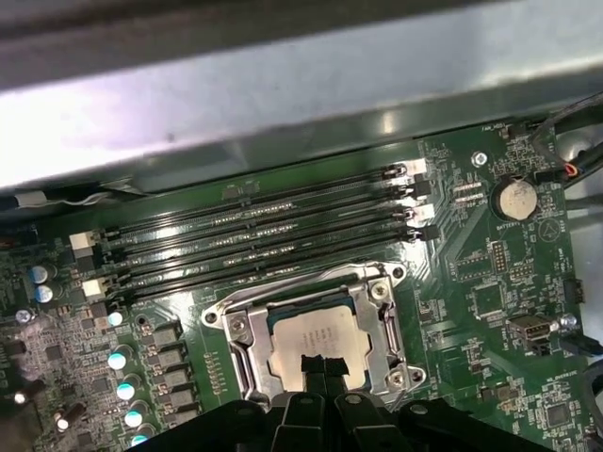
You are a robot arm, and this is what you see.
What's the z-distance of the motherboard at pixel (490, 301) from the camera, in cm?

19.6 cm.

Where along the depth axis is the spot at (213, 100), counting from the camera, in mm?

29 mm.

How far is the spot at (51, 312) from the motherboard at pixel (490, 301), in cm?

22.0 cm.

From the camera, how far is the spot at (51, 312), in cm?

17.5 cm.

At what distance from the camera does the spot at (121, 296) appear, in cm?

16.8 cm.

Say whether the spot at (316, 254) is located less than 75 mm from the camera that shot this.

Nope.

